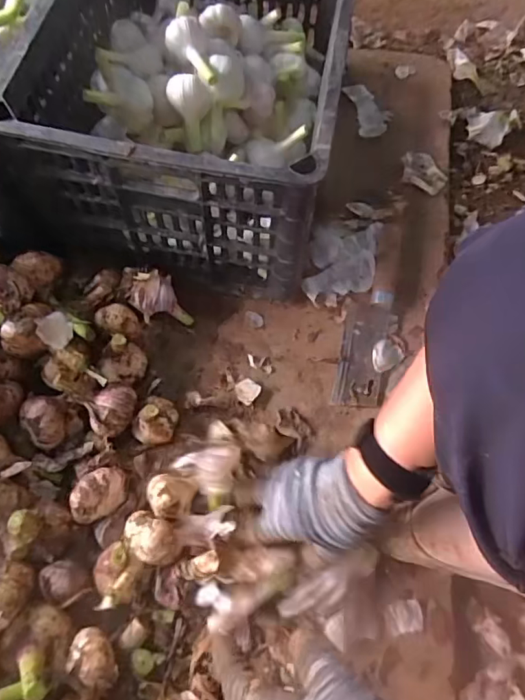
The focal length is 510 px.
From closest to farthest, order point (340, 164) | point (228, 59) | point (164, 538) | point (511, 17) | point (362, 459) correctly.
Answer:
point (362, 459) → point (164, 538) → point (228, 59) → point (340, 164) → point (511, 17)

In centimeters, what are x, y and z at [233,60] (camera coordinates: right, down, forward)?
(-3.2, -32.1, 54.7)

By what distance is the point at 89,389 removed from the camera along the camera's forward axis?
516 mm

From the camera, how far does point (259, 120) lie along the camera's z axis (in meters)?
0.577

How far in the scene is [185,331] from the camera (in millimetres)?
584

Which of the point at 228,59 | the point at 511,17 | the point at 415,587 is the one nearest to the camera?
the point at 415,587

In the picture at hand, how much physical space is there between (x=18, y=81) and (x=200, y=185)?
0.189 m

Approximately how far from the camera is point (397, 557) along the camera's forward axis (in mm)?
473

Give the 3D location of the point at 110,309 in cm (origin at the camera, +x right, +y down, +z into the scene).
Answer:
(-16.1, -4.4, 53.7)

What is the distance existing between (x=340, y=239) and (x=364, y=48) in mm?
366

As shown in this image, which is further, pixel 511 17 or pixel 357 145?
pixel 511 17

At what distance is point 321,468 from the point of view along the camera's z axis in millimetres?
431

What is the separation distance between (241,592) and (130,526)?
108 millimetres

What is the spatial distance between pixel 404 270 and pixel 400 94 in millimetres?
308

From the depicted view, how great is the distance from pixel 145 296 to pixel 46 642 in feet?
1.058

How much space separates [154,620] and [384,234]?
0.474 metres

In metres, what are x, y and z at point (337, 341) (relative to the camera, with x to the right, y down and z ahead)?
(0.086, -0.011, 0.583)

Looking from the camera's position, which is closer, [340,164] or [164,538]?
[164,538]

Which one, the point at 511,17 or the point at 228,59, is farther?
the point at 511,17

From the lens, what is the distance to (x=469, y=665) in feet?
1.527

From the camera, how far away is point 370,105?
720 millimetres

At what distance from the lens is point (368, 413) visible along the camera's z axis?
0.548 metres

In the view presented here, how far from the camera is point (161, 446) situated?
52.9 centimetres
